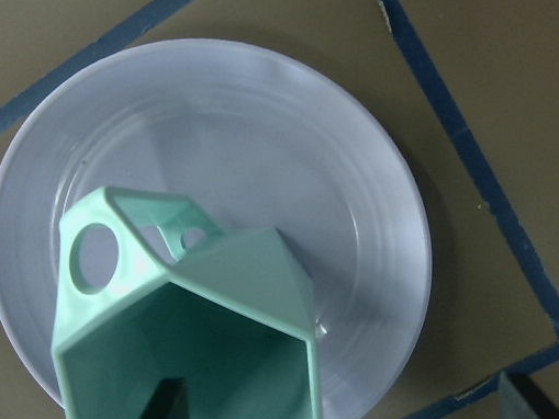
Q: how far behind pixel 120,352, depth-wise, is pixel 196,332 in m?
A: Approximately 0.054 meters
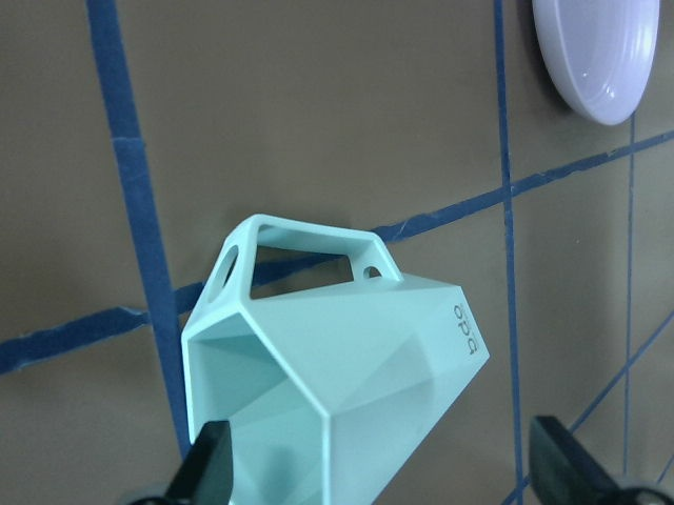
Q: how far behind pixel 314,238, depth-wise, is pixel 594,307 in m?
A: Approximately 0.254 meters
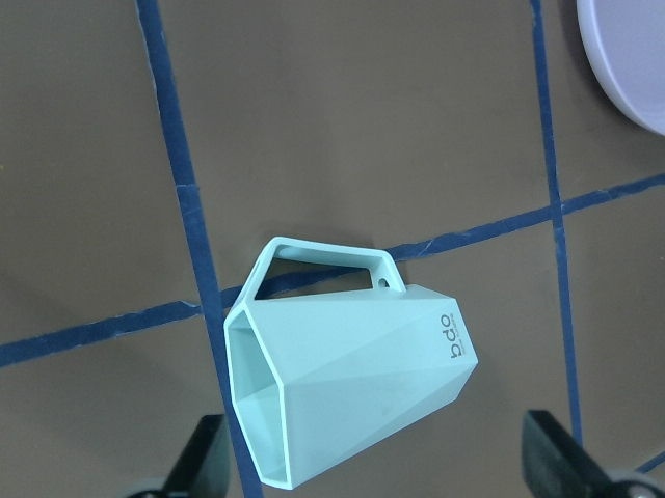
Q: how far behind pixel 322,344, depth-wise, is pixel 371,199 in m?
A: Approximately 0.076 meters
